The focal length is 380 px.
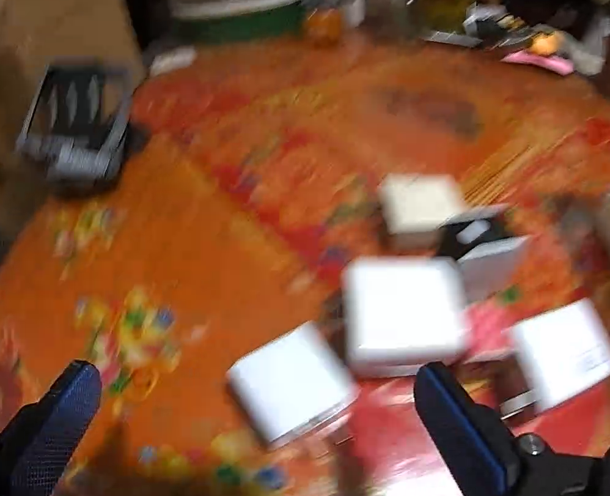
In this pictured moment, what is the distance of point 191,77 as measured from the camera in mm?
467

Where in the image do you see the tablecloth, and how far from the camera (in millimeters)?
(209, 212), 278 millimeters

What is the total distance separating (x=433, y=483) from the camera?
0.493 ft

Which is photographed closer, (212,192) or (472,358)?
(472,358)

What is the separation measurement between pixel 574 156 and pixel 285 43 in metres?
0.454

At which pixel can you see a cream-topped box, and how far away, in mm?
[423,203], 239 mm

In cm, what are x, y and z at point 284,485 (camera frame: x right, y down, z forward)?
(-0.7, 11.2, 15.3)

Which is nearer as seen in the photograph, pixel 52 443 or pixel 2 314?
pixel 52 443

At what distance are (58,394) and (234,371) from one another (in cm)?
9.5

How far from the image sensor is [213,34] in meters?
0.549

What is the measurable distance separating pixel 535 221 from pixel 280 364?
238mm

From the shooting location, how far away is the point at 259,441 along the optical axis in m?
0.167

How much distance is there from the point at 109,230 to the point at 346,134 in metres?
0.230

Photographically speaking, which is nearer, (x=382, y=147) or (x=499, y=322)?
(x=499, y=322)

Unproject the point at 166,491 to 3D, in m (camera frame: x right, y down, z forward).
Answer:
(-0.064, 0.120, 0.147)

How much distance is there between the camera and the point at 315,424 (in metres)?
0.161

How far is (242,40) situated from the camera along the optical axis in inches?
21.97

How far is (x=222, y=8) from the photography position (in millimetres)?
515

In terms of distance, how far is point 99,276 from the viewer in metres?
0.236

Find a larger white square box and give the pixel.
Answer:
(404, 316)
